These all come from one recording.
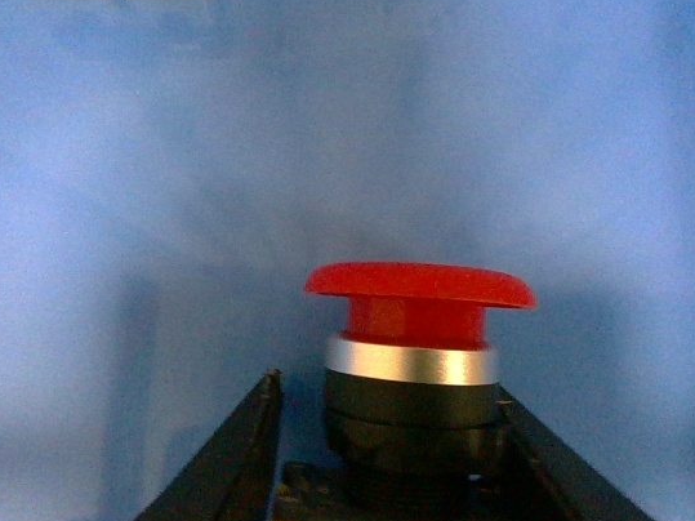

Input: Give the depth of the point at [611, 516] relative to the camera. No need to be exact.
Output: 67 mm.
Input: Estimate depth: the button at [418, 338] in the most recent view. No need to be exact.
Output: 84 mm.
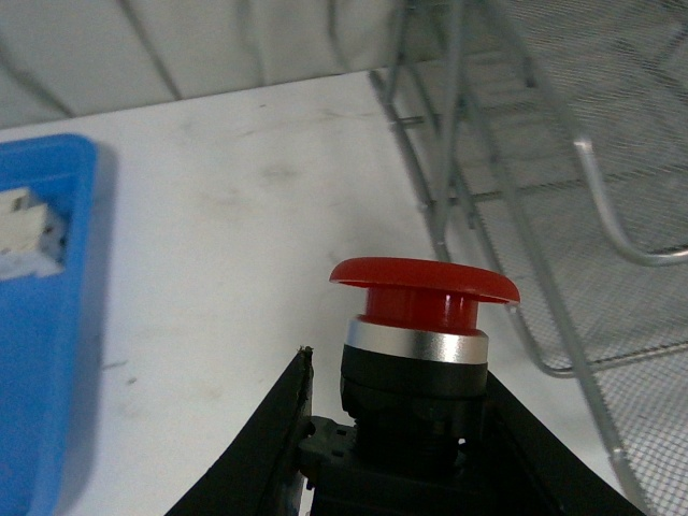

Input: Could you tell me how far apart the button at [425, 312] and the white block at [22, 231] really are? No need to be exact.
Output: 350 mm.
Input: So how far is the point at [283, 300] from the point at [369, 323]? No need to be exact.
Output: 256 mm.
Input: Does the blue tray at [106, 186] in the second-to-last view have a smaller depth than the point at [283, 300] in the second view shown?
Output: Yes.
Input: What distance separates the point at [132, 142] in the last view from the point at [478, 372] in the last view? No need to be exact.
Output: 423 mm.
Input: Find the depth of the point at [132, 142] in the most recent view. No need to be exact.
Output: 408 mm.
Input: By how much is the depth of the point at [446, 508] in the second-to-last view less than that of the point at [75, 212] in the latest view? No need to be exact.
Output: 263 mm.
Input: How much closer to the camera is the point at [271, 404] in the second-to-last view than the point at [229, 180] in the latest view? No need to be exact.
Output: 298 mm.
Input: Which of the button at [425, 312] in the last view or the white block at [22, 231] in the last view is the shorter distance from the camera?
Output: The button.
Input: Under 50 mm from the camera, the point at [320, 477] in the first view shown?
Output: No.
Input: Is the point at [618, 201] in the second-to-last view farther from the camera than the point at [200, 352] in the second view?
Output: No.
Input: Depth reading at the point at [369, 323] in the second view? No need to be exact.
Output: 80 mm.
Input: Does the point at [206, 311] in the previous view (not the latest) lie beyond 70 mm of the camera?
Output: Yes.
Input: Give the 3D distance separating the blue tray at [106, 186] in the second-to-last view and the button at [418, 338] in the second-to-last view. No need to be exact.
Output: 79 mm.
